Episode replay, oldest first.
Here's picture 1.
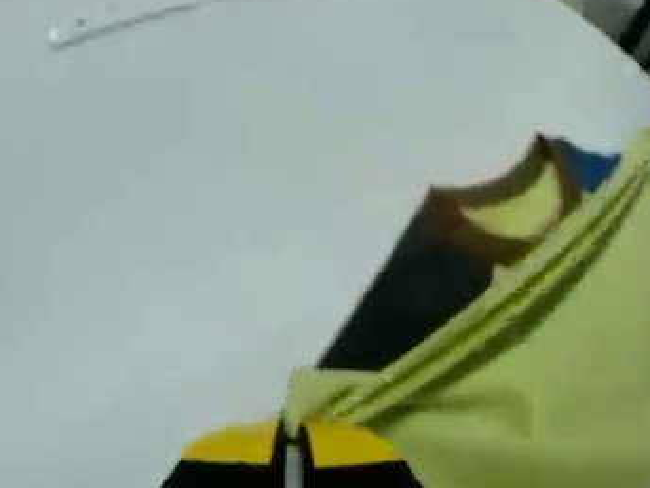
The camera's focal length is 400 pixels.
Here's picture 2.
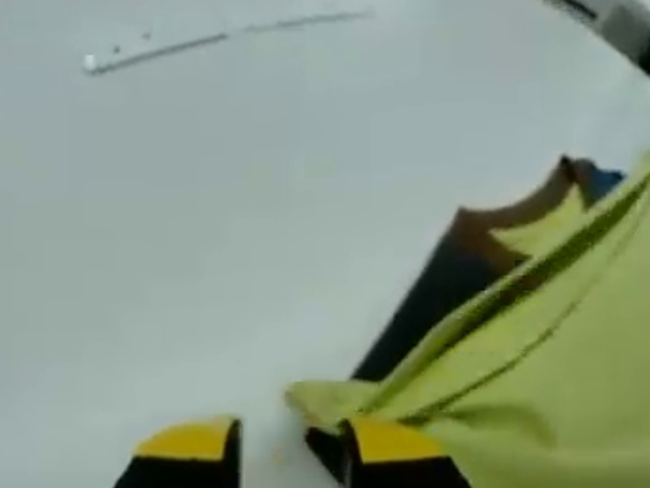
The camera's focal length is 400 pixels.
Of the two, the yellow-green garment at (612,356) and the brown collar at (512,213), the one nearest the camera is the yellow-green garment.
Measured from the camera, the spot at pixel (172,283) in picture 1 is 17 cm away.
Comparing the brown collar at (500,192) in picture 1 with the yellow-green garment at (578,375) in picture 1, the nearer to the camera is the yellow-green garment.
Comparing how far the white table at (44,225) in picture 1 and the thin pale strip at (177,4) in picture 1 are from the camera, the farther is the thin pale strip.
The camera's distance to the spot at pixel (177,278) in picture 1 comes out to 17 cm.
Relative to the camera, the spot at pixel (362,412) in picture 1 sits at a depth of 13 cm.
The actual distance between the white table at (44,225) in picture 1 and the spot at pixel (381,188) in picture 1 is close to 18 cm.
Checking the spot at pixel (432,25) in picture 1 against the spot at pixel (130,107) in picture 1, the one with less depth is the spot at pixel (130,107) in picture 1.
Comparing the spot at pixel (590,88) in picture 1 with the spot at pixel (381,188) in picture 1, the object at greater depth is the spot at pixel (590,88) in picture 1.
